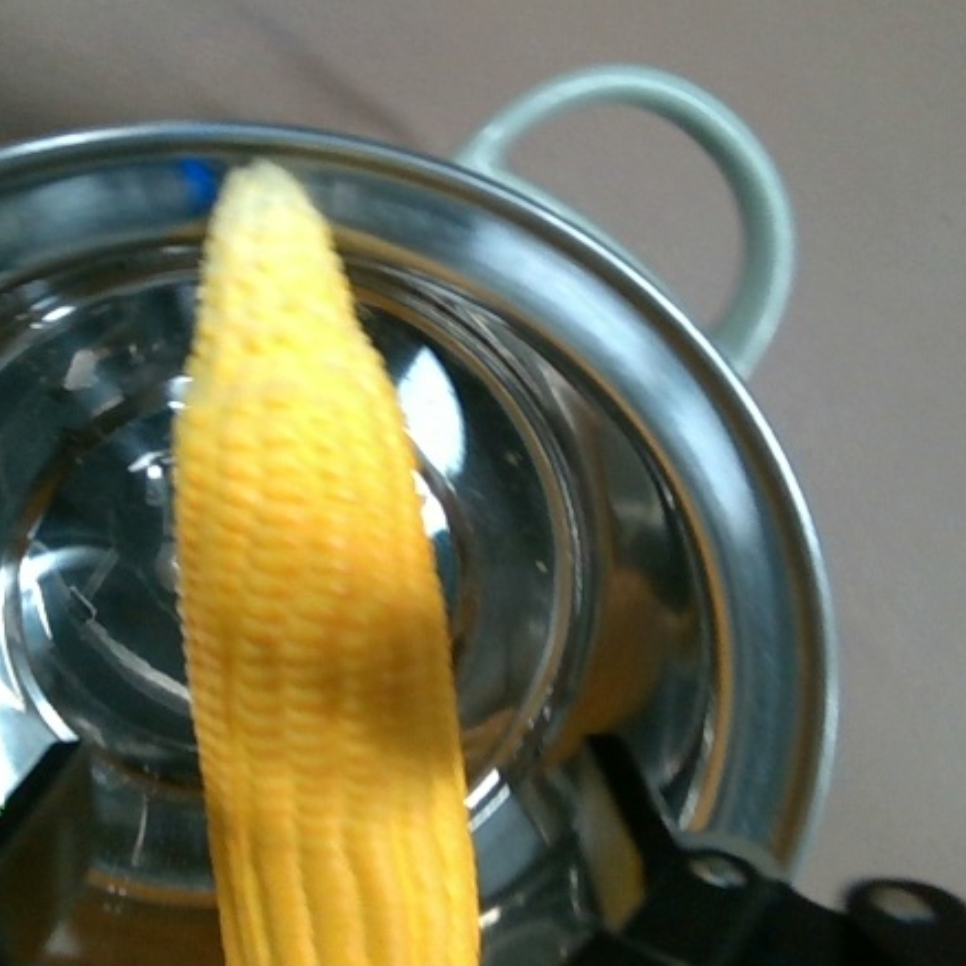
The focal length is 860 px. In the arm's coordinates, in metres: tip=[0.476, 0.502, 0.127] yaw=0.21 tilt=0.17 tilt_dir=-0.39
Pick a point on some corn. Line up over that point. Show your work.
Corn: pixel (314, 567)
Going straight down, the gripper lands at: (341, 750)
Offset right in the picture ≈ -0.005 m
Offset up in the picture ≈ 0.040 m
Picture right, in the arm's axes = (cos(yaw), sin(yaw)) = (cos(0.21), sin(0.21)) = (0.978, 0.208)
Picture up, in the arm's axes = (-sin(yaw), cos(yaw)) = (-0.208, 0.978)
Move = offset right · picture right + offset up · picture up = -0.005 · (0.978, 0.208) + 0.040 · (-0.208, 0.978) = (-0.013, 0.038) m
Target = tip + move = (0.476, 0.502) + (-0.013, 0.038) = (0.463, 0.540) m
Distance to move = √((-0.013)² + 0.038²) = 0.040 m
Lined up before the move (within 0.02 m)? 0.040 ≥ 0.02, so no
